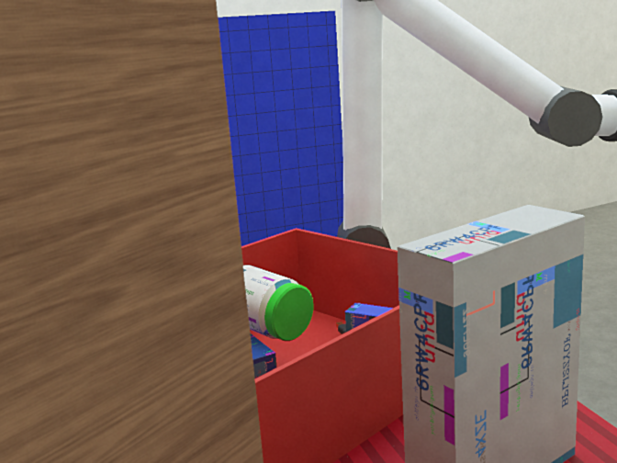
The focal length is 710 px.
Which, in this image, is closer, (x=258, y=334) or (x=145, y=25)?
(x=145, y=25)

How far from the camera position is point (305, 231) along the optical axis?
994 mm

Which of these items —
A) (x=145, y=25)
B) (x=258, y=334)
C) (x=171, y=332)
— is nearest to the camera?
(x=145, y=25)

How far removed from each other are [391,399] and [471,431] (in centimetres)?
18.0

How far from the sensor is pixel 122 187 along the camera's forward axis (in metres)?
0.293

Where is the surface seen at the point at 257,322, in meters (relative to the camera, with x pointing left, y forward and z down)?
(0.055, 0.776, 0.099)

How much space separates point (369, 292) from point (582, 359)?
1.995 metres

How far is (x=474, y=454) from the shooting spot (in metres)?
0.557

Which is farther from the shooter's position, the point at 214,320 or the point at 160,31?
the point at 214,320

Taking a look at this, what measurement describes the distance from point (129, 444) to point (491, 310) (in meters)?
0.314

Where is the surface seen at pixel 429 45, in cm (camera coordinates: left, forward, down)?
(-15.4, 90.1, -23.7)

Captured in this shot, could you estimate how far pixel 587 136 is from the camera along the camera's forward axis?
871 mm

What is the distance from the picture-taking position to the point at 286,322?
77.5cm

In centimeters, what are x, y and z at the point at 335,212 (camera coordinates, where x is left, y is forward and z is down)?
(-5.2, 135.3, -3.6)

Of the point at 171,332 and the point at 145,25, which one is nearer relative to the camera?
the point at 145,25

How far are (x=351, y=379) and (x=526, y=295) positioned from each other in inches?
7.72

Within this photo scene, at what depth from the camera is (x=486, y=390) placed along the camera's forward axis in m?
0.551

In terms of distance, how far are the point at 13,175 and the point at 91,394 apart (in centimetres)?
9.5

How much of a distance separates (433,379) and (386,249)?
0.360 m

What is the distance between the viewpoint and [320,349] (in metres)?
0.635

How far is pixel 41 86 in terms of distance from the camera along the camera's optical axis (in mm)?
259

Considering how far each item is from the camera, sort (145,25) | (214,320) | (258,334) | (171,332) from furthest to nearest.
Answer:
(258,334), (214,320), (171,332), (145,25)

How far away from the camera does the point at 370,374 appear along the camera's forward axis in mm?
693
